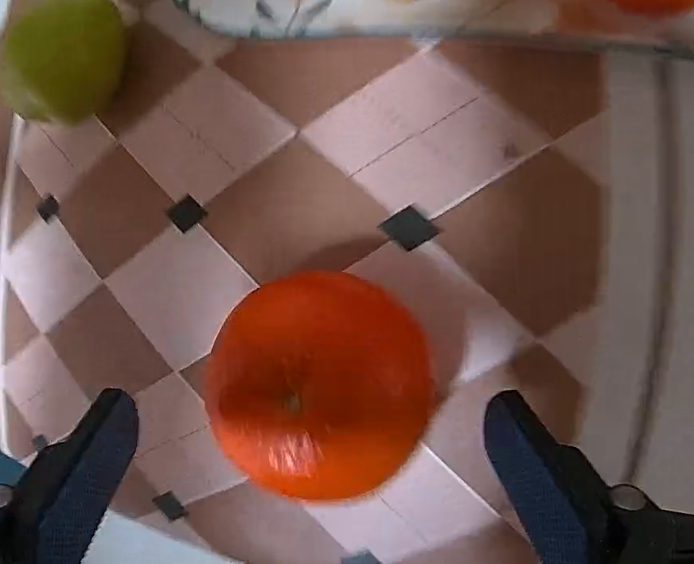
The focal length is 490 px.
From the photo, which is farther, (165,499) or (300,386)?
(165,499)

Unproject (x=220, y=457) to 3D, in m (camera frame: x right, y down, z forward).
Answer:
(-0.047, 0.067, 0.174)

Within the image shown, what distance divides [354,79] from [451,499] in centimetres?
14.4

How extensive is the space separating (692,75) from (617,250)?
6.8cm

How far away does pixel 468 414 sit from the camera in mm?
149

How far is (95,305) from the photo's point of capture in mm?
191

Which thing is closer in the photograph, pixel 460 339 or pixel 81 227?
pixel 460 339

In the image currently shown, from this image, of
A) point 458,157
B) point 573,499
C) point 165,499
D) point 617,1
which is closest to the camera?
point 573,499

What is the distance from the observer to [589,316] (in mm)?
137

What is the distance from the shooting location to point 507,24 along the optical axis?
12.1 centimetres

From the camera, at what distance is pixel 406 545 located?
154 millimetres

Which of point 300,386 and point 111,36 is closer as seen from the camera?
point 300,386

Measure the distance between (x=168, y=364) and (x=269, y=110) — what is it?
0.340 feet

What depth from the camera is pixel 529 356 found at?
14.3 centimetres

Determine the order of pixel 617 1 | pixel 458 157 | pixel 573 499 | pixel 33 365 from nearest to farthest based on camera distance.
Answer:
pixel 573 499 → pixel 617 1 → pixel 458 157 → pixel 33 365

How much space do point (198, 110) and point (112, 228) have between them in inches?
2.41

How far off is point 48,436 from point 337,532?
15.2 centimetres

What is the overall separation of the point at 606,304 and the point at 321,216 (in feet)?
0.315

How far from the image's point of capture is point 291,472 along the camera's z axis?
0.114 m

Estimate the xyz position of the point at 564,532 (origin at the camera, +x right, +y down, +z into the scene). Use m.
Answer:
(0.039, 0.044, 0.073)

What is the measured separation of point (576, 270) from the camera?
138 mm

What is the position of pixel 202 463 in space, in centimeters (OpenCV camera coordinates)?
(-5.5, 7.1, 17.6)

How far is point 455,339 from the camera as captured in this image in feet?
0.490
